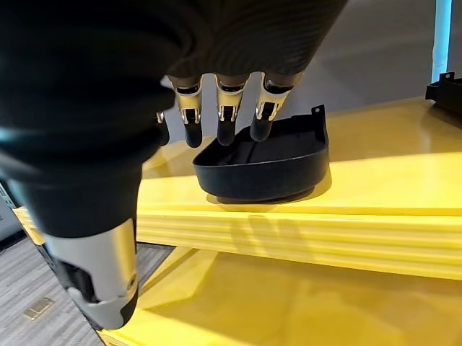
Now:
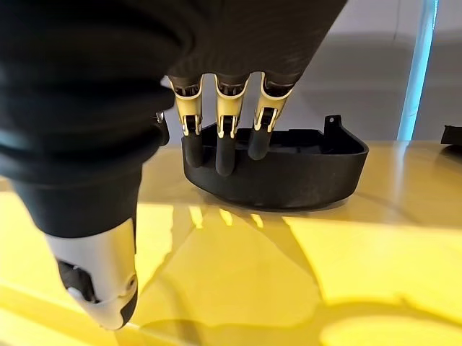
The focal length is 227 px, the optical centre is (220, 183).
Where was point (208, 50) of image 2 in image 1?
on the gripper
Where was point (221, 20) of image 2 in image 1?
on the gripper
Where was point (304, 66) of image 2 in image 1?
on the gripper
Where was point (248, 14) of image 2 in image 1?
on the gripper
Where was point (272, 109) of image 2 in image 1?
on the gripper
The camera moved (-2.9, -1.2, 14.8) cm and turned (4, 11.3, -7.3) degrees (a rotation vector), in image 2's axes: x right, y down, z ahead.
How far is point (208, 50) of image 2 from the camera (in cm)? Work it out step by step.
Match in image 1: it moves with the camera, so can't triangulate
Depth by eye ~ 7.2 cm
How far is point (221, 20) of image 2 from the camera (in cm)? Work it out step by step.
Match in image 1: it moves with the camera, so can't triangulate
Depth by eye ~ 6.1 cm
